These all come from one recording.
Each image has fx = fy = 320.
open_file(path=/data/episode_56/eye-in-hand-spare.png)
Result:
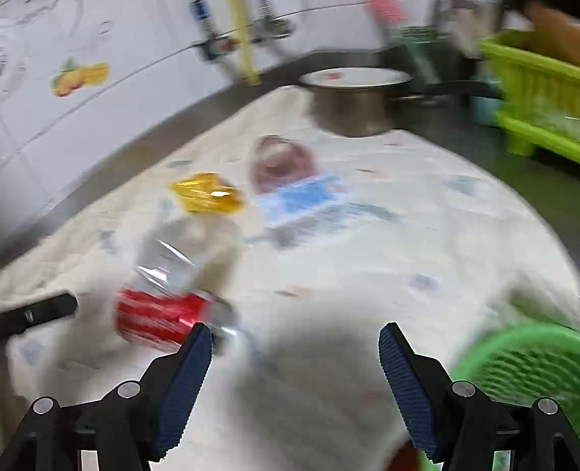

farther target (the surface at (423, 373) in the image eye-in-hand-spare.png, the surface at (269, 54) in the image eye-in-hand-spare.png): The surface at (269, 54) in the image eye-in-hand-spare.png.
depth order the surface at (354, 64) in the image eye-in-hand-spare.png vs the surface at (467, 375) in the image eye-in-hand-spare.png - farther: The surface at (354, 64) in the image eye-in-hand-spare.png.
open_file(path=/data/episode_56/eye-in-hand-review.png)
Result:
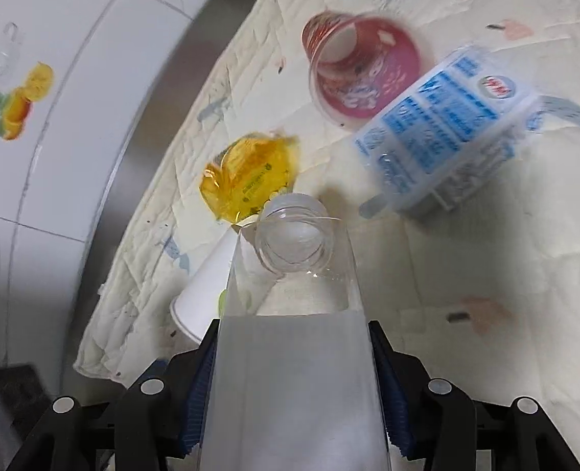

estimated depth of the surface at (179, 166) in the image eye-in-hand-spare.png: 21 in.
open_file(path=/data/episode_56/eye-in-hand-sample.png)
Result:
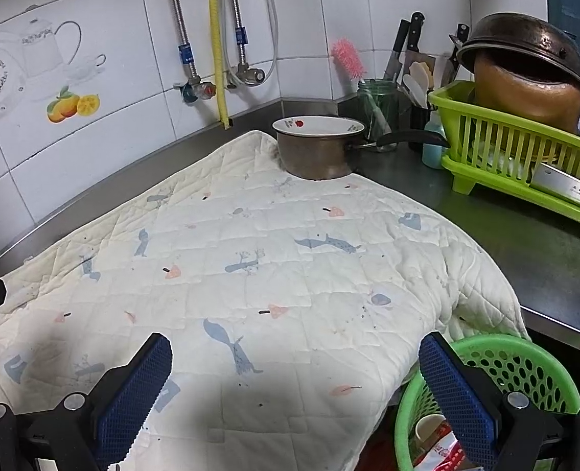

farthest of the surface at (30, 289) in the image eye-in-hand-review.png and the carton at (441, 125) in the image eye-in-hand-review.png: The surface at (30, 289) in the image eye-in-hand-review.png.
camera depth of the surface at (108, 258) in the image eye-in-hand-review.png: 15 in.
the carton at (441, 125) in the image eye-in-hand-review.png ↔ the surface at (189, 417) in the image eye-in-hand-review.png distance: 7 in.
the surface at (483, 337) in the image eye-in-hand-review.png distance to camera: 6 in.
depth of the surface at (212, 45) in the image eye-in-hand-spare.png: 19 in.
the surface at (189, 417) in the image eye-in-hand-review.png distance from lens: 3 in.
